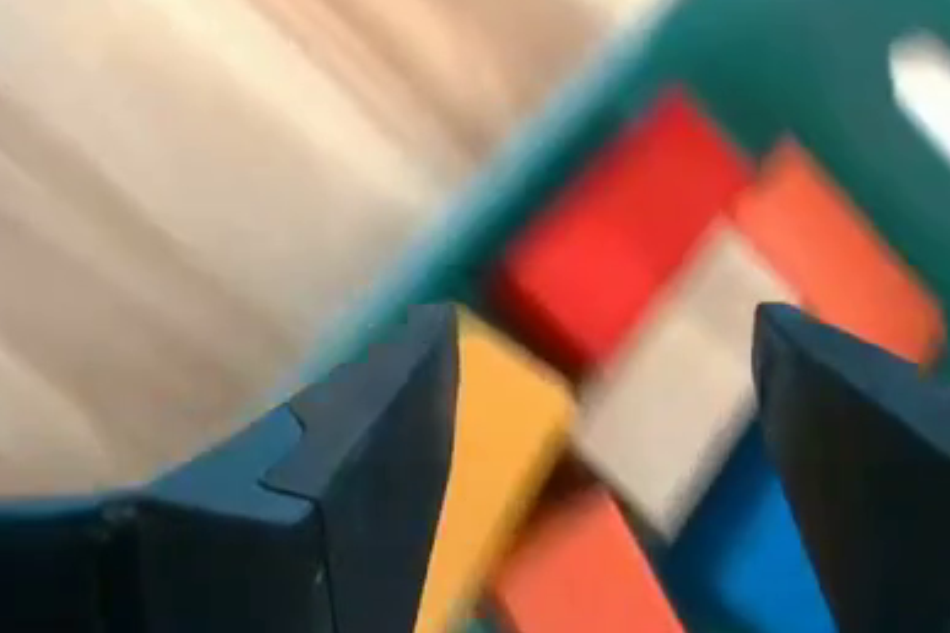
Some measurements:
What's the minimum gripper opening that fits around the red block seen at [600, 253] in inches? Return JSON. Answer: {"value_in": 1.1}
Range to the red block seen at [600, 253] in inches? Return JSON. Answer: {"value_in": 6.5}
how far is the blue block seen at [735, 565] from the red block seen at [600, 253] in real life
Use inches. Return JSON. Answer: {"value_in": 2.8}
